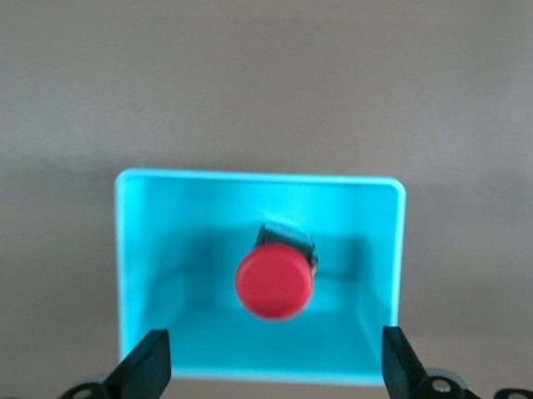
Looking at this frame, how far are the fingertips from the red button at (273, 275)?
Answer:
0.028 meters
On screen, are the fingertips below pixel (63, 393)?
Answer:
no
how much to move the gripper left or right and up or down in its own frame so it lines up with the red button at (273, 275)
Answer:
0.003 meters to the left; 0.025 meters up
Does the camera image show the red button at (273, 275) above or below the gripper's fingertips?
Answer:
above
